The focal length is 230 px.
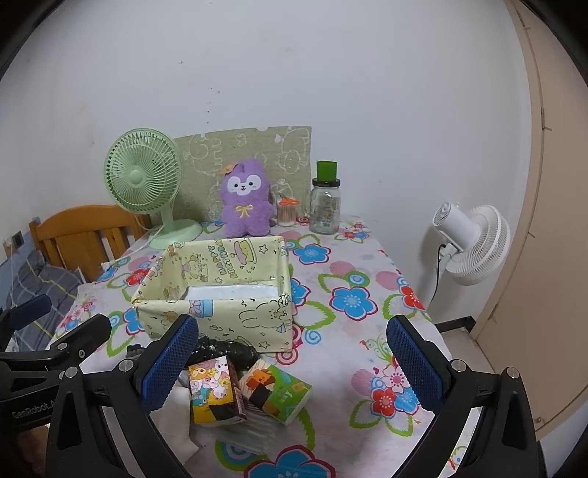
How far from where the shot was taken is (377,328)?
307mm

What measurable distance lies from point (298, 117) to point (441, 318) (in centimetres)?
120.4

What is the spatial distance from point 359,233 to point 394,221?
225 millimetres

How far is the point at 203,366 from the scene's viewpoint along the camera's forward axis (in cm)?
21.1

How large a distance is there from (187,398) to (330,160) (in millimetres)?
660

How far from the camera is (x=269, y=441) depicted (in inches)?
6.75

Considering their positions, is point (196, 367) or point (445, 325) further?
point (445, 325)

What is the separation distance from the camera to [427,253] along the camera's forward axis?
0.797m

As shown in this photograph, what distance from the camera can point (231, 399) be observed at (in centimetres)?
18.1

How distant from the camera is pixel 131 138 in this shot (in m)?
0.367

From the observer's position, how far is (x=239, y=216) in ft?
1.842

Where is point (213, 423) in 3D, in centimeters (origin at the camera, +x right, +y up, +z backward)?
(-7.7, -16.8, -16.4)

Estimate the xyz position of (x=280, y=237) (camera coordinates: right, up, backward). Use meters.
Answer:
(-0.019, 0.022, -0.358)

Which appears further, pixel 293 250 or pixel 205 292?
pixel 293 250

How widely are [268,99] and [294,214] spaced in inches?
13.85

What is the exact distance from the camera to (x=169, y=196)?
48.0 cm

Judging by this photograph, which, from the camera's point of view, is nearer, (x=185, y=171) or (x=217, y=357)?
(x=217, y=357)

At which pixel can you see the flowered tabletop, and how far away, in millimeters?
(352,265), 460 millimeters
